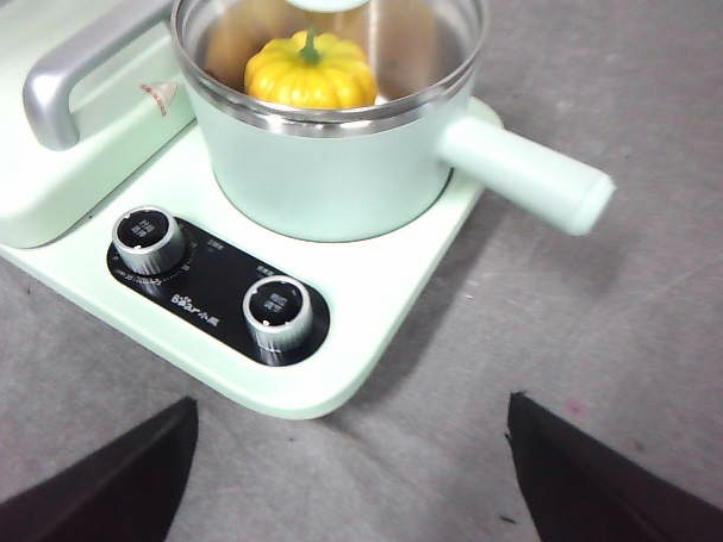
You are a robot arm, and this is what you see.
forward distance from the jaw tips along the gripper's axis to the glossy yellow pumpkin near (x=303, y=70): 0.230 m
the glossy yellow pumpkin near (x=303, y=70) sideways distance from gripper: Left: 0.028 m
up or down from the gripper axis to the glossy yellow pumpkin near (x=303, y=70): Up
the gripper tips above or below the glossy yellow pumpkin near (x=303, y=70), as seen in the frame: Below
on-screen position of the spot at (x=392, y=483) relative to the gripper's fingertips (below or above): Below
